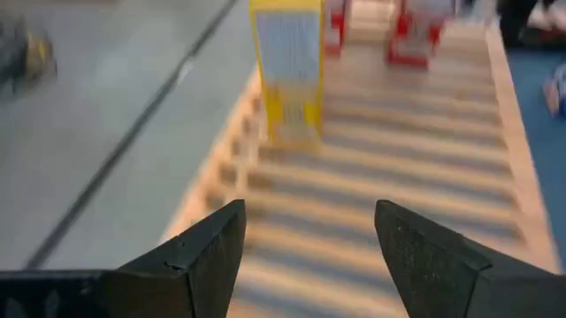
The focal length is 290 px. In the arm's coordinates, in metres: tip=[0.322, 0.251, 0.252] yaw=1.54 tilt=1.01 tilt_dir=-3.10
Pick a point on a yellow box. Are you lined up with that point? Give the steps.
Yellow box: pixel (285, 65)
Where the gripper would land if lowered vertically: (318, 278)
Offset right in the picture: about -0.011 m
Offset up in the picture: about 0.109 m
Picture right, in the arm's axes = (cos(yaw), sin(yaw)) = (cos(1.54), sin(1.54)) = (0.031, 1.000)
Picture up, in the arm's axes = (-sin(yaw), cos(yaw)) = (-1.000, 0.031)
Move = offset right * picture right + offset up * picture up = -0.011 * (0.031, 1.000) + 0.109 * (-1.000, 0.031) = (-0.109, -0.008) m
Goal = tip + move = (0.322, 0.251) + (-0.109, -0.008) = (0.213, 0.243) m
Length of the move = sqrt((-0.109)^2 + (-0.008)^2) = 0.109 m
Lined up (within 0.02 m)? 0.109 >= 0.02, so no
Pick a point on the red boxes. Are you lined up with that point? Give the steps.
Red boxes: pixel (416, 31)
Where the gripper would land if lowered vertically: (318, 278)
Offset right in the picture: about 0.105 m
Offset up in the picture: about 0.202 m
Picture right, in the arm's axes = (cos(yaw), sin(yaw)) = (cos(1.54), sin(1.54)) = (0.031, 1.000)
Picture up, in the arm's axes = (-sin(yaw), cos(yaw)) = (-1.000, 0.031)
Move = offset right * picture right + offset up * picture up = 0.105 * (0.031, 1.000) + 0.202 * (-1.000, 0.031) = (-0.199, 0.111) m
Goal = tip + move = (0.322, 0.251) + (-0.199, 0.111) = (0.123, 0.362) m
Length of the move = sqrt((-0.199)^2 + 0.111^2) = 0.228 m
Lined up (within 0.02 m)? 0.228 >= 0.02, so no
